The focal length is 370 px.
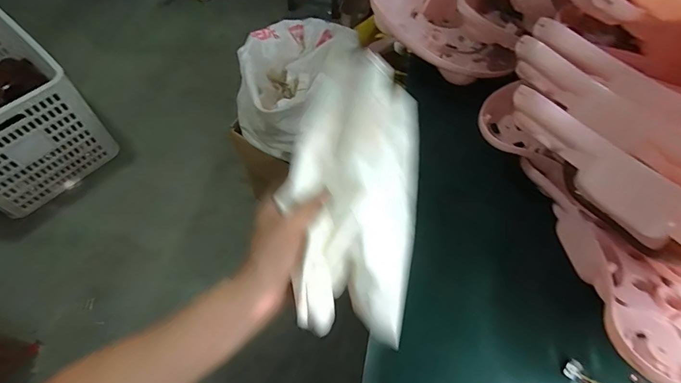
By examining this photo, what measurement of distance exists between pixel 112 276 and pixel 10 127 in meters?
0.534

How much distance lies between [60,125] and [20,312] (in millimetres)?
683

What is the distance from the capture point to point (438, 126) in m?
0.655

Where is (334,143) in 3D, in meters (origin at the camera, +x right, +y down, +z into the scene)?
(-0.007, -0.050, 0.388)

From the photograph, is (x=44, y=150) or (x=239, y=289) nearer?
(x=239, y=289)

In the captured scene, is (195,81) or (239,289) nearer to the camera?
(239,289)

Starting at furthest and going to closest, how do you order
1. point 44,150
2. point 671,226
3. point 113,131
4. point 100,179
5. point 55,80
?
point 113,131, point 100,179, point 44,150, point 55,80, point 671,226

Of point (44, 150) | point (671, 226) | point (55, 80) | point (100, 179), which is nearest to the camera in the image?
point (671, 226)

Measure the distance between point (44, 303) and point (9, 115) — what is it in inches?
27.46

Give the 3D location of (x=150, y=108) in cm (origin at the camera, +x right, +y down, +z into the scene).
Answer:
(-99.0, -43.2, 194.5)

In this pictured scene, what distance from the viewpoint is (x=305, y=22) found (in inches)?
37.04

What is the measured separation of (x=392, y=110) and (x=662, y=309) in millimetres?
377

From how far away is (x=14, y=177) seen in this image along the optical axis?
120.0 centimetres

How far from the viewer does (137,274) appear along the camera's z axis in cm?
126.0

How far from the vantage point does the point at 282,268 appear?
0.343 metres

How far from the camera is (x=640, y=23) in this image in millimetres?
437

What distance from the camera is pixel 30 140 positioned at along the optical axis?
1168 mm

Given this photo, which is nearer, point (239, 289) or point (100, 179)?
point (239, 289)

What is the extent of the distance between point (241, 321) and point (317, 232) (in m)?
0.104

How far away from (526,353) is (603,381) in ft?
0.308

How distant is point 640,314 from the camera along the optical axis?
1.349 ft

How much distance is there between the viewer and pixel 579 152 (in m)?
0.391

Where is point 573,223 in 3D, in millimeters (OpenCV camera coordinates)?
(295, 40, 473)
